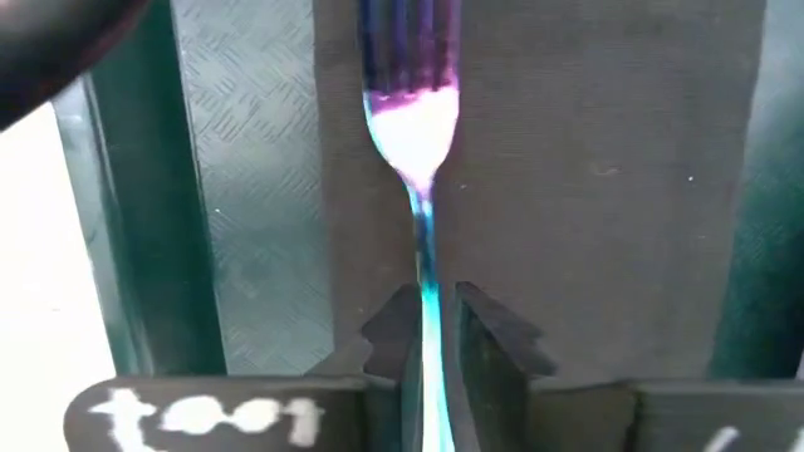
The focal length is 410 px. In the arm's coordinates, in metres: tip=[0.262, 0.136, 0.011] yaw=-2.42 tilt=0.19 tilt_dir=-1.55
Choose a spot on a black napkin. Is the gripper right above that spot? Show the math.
Black napkin: pixel (591, 188)
Spot straight below the gripper: (431, 280)
Offset right in the picture: about 0.049 m
Offset up in the picture: about 0.028 m
Picture right, in the arm's axes = (cos(yaw), sin(yaw)) = (cos(-2.42), sin(-2.42)) = (-0.751, -0.661)
Picture up, in the arm's axes = (-sin(yaw), cos(yaw)) = (0.661, -0.751)
Move = offset right * picture right + offset up * picture up = 0.049 * (-0.751, -0.661) + 0.028 * (0.661, -0.751) = (-0.018, -0.053) m
Goal = tip + move = (0.262, 0.136) + (-0.018, -0.053) = (0.244, 0.083) m
Length of the move = sqrt((-0.018)^2 + (-0.053)^2) = 0.056 m
Lined up (within 0.02 m)? 0.056 >= 0.02, so no
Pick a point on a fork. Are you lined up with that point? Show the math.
Fork: pixel (417, 119)
Spot straight below the gripper: (431, 280)
Offset right in the picture: about -0.006 m
Offset up in the picture: about 0.048 m
Picture right, in the arm's axes = (cos(yaw), sin(yaw)) = (cos(-2.42), sin(-2.42)) = (-0.751, -0.661)
Picture up, in the arm's axes = (-sin(yaw), cos(yaw)) = (0.661, -0.751)
Move = offset right * picture right + offset up * picture up = -0.006 * (-0.751, -0.661) + 0.048 * (0.661, -0.751) = (0.036, -0.032) m
Goal = tip + move = (0.262, 0.136) + (0.036, -0.032) = (0.298, 0.104) m
Length of the move = sqrt(0.036^2 + (-0.032)^2) = 0.048 m
Lined up (within 0.02 m)? 0.048 >= 0.02, so no
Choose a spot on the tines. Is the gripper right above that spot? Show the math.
Tines: pixel (405, 50)
Spot straight below the gripper: (431, 280)
Offset right in the picture: about -0.010 m
Offset up in the picture: about 0.065 m
Picture right, in the arm's axes = (cos(yaw), sin(yaw)) = (cos(-2.42), sin(-2.42)) = (-0.751, -0.661)
Picture up, in the arm's axes = (-sin(yaw), cos(yaw)) = (0.661, -0.751)
Move = offset right * picture right + offset up * picture up = -0.010 * (-0.751, -0.661) + 0.065 * (0.661, -0.751) = (0.050, -0.042) m
Goal = tip + move = (0.262, 0.136) + (0.050, -0.042) = (0.312, 0.094) m
Length of the move = sqrt(0.050^2 + (-0.042)^2) = 0.065 m
Lined up (within 0.02 m)? 0.065 >= 0.02, so no
